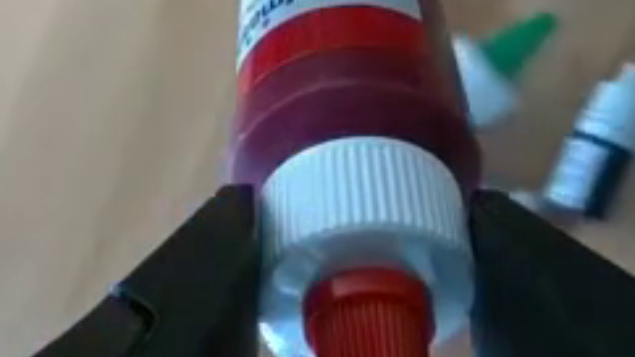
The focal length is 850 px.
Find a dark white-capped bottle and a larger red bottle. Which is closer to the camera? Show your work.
Dark white-capped bottle: pixel (604, 143), depth ~ 24.7 cm
Larger red bottle: pixel (355, 137), depth ~ 10.3 cm
Depths: 10.3 < 24.7
Closer: larger red bottle
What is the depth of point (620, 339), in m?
0.069
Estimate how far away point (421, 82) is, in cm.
11.2
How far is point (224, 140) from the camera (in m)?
0.315
